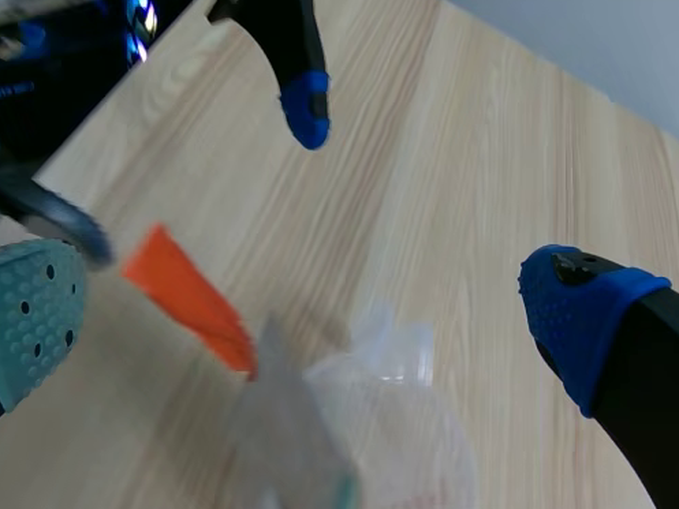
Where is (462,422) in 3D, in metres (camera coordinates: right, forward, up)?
(0.079, 0.340, -0.108)

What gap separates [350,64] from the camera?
487 millimetres

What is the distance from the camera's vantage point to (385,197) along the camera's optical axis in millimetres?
418

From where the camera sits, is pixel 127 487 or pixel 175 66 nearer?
pixel 127 487

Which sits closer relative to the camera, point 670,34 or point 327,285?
point 327,285

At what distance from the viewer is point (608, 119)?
0.620m

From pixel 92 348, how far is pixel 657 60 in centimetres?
71.4

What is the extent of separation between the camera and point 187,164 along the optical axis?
365mm

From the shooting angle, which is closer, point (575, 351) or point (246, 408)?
point (575, 351)

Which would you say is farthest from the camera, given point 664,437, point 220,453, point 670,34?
point 670,34

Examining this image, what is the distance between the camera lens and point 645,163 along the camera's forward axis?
602 millimetres

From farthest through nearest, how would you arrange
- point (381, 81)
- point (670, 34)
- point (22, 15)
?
point (670, 34) → point (381, 81) → point (22, 15)

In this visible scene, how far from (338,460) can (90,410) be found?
13.1 centimetres

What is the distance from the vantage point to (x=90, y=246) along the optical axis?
0.550 ft

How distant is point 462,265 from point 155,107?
0.832ft

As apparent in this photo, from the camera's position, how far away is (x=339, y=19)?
1.696ft

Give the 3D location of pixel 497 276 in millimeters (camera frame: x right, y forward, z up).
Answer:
(125, 419, -17)

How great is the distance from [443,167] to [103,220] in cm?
27.7

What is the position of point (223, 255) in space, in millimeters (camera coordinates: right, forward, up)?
(-73, 339, -1)

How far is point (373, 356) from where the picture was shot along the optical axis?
0.340 meters

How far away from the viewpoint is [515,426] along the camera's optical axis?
35.3 cm

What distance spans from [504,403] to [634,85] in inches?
21.05

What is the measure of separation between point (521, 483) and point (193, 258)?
24.8 cm
